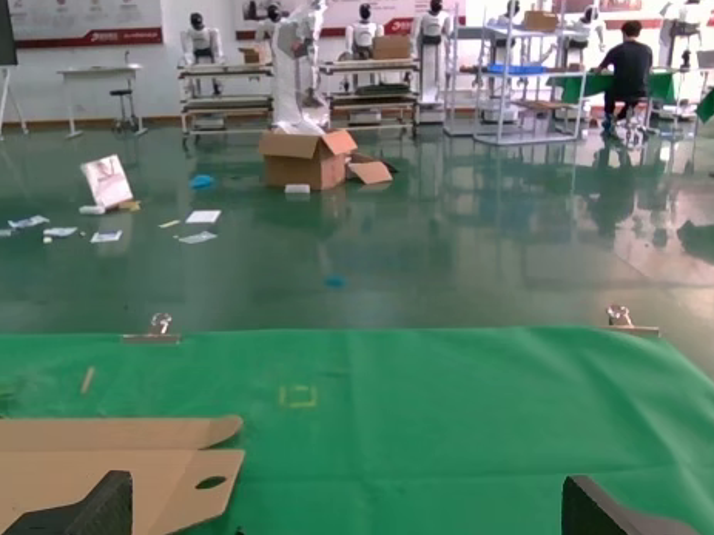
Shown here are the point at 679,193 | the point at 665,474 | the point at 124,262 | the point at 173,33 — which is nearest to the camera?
the point at 665,474

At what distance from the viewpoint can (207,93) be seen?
6.596 m

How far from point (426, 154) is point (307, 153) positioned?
1.933 m

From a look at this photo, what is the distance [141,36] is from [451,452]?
6.952 m

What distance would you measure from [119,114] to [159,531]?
23.804 feet

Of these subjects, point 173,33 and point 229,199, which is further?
point 173,33

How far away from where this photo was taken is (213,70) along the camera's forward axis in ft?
20.413

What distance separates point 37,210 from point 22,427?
4.125m

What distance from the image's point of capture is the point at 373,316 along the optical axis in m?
2.841

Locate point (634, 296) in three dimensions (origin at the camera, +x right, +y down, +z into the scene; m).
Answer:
(1.385, 0.143, 3.139)

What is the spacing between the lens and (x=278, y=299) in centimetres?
298.1

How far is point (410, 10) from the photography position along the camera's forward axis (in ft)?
21.482

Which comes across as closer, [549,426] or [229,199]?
[549,426]

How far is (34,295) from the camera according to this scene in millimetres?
2949

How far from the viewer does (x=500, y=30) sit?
6.159 metres

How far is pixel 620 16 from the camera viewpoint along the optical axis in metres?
6.606

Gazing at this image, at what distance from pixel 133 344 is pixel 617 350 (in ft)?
1.906

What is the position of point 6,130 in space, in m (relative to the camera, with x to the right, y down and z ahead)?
(-4.103, -1.603, 6.683)

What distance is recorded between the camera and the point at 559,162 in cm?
562.6

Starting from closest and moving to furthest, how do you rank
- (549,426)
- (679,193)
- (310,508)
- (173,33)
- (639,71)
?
(310,508) < (549,426) < (679,193) < (639,71) < (173,33)

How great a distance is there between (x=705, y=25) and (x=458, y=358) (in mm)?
7627

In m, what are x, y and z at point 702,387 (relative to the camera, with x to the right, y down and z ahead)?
(0.356, 0.124, 0.657)

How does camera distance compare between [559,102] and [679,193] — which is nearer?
[679,193]
